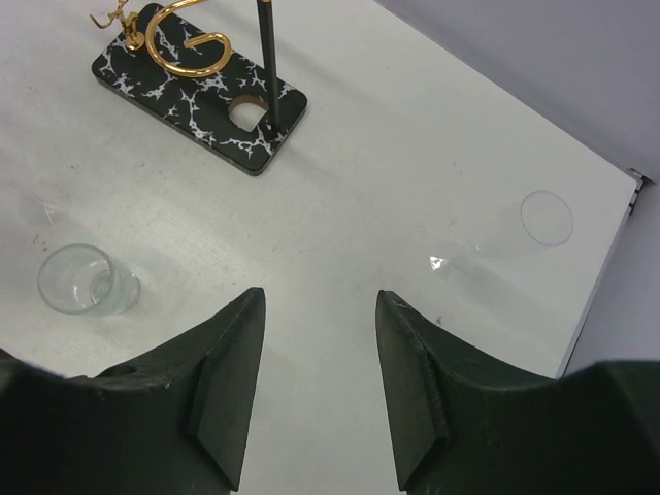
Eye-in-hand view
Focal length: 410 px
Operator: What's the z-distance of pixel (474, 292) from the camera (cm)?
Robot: 56.2 centimetres.
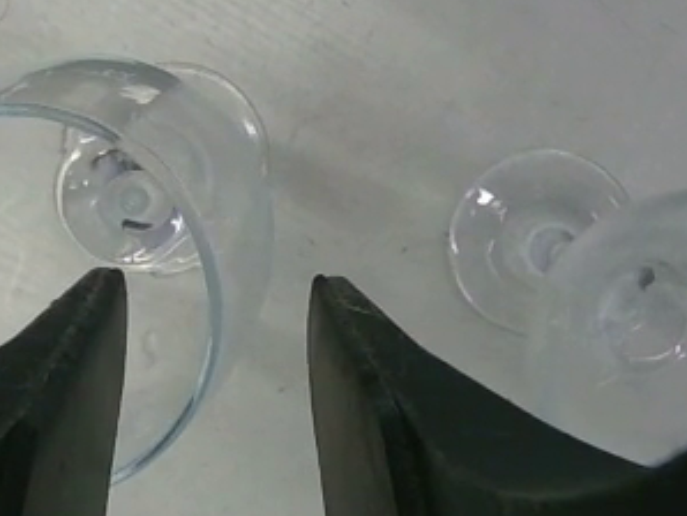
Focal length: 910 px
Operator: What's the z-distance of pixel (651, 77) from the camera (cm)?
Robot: 32.9 centimetres.
